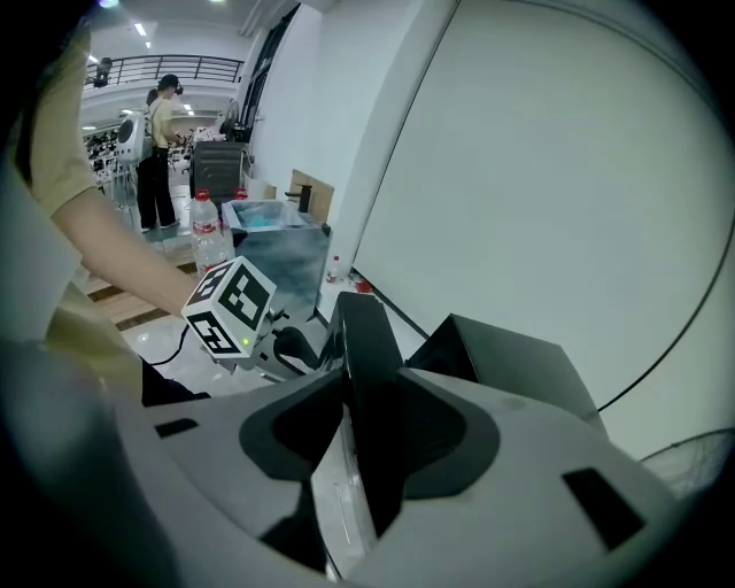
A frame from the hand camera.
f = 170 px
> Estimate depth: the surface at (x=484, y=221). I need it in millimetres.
652 millimetres from the camera.
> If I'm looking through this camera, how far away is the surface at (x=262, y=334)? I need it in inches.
About 7.4 inches.
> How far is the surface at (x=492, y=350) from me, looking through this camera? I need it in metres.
Close to 0.162 metres.
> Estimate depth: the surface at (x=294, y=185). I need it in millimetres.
Roughly 1170 millimetres from the viewpoint.
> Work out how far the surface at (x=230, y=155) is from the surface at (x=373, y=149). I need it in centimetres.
The distance is about 160.4 centimetres.
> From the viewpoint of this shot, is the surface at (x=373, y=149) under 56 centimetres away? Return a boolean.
false
